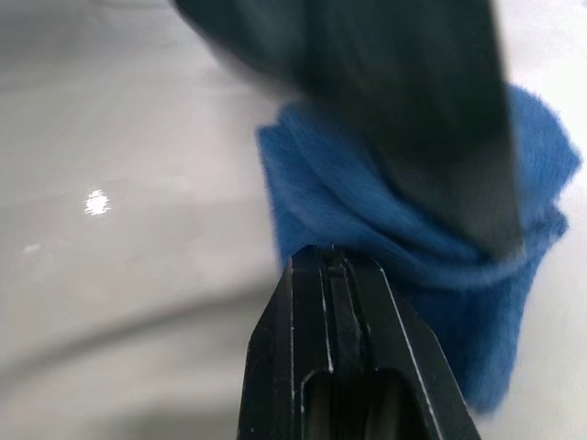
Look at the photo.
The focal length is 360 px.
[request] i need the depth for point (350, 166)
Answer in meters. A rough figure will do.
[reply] 0.09 m
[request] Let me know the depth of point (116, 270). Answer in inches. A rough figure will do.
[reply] 4 in
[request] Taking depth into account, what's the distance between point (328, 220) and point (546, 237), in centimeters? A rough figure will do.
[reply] 6 cm
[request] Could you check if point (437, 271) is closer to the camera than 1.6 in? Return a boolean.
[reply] False
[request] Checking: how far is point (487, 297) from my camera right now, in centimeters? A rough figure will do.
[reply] 8 cm
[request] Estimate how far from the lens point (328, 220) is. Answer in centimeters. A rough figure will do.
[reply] 9 cm
